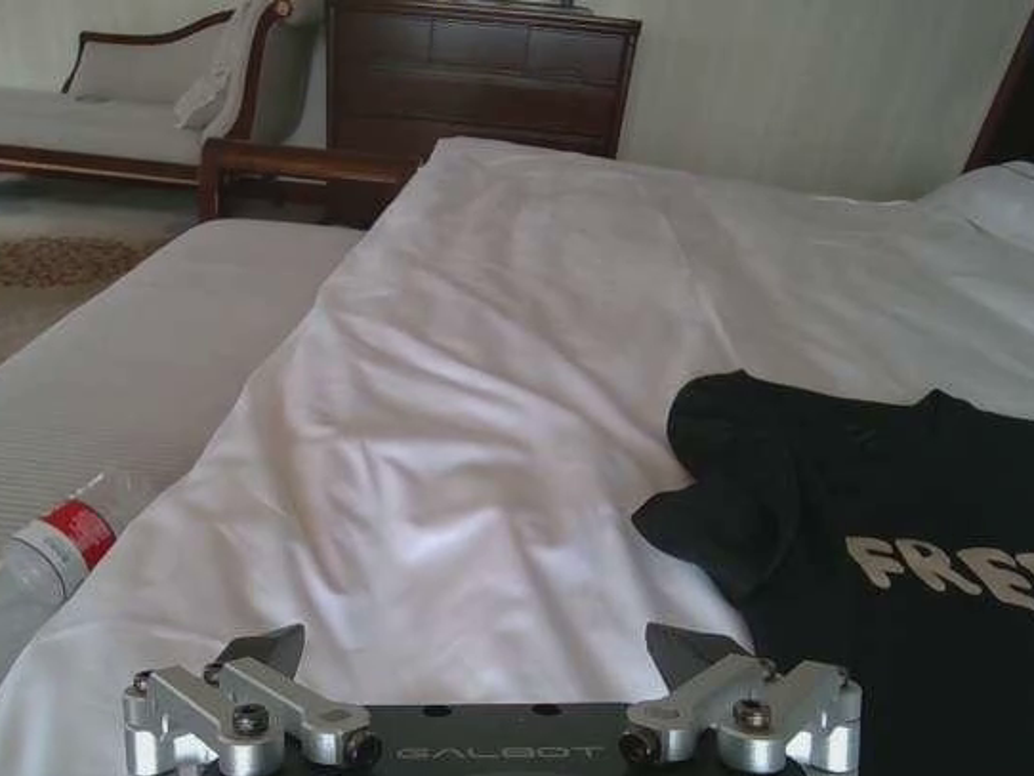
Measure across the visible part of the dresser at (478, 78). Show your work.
Actual size: about 113.1 cm
Edge pixels: (328, 77), (627, 79)
Apparent size = sqrt((627 - 328)^2 + (79 - 77)^2) = 299 px
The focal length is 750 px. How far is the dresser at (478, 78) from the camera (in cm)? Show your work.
Distance = focal length * actual size / apparent size = 750 * 113.1 / 299 = 283.7 cm
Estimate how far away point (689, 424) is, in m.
0.533
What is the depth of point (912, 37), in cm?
301.6
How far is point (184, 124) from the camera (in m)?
2.810
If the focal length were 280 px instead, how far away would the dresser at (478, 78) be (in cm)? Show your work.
Distance = focal length * actual size / apparent size = 280 * 113.1 / 299 = 105.9 cm
